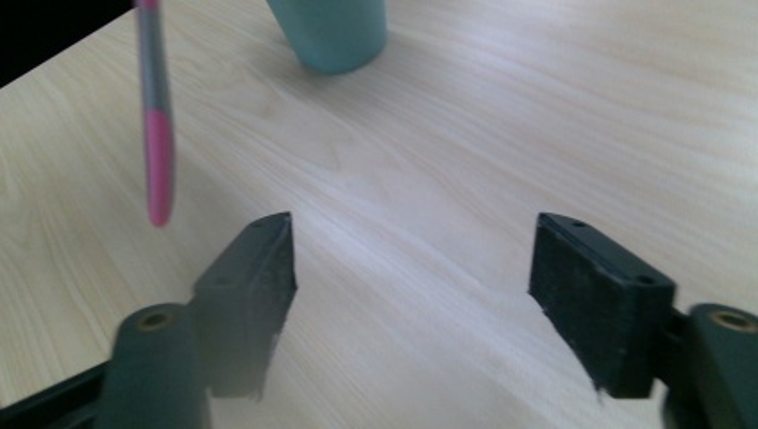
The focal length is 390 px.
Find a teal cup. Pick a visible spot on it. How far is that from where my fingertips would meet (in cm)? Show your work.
Where the fingertips would meet: pixel (409, 236), depth ~ 11.2 cm
Teal cup: pixel (335, 29), depth ~ 25.4 cm
Ahead = object depth - fingertip depth = 25.4 - 11.2 = 14.2 cm
Right of the fingertips ~ -3.7 cm
Down from the fingertips ~ -12.8 cm
Straight-line distance = sqrt(ahead**2 + right**2 + down**2) = sqrt(14.2**2 + (-3.7)**2 + (-12.8)**2) = 19.5 cm
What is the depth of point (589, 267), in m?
0.08
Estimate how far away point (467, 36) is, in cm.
28.1
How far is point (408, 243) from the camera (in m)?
0.20
